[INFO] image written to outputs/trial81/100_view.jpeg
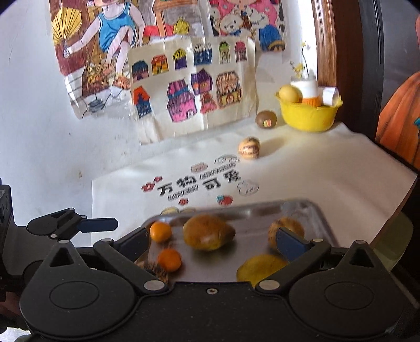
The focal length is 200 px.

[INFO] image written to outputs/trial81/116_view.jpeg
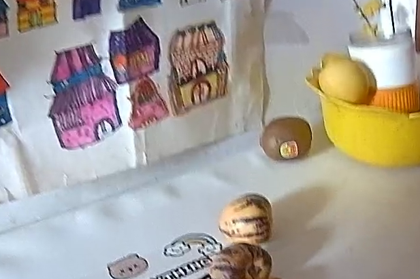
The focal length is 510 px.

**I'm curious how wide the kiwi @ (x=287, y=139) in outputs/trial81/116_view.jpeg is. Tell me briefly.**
About 66 millimeters, judging by the image.

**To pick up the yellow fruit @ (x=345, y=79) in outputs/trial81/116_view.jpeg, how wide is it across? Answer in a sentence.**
I'd estimate 66 millimeters.

